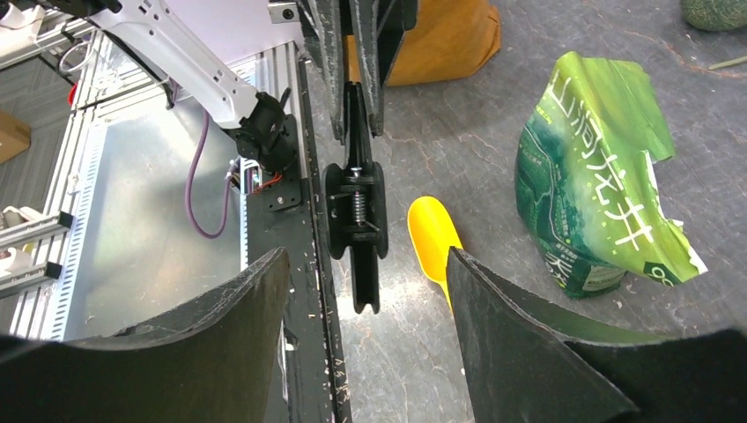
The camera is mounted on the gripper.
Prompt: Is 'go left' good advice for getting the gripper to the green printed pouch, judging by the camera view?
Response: No.

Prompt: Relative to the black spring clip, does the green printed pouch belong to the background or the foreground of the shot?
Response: The background.

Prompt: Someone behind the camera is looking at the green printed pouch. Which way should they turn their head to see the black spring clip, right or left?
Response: Left.

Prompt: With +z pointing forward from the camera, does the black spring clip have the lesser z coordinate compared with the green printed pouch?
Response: Yes.

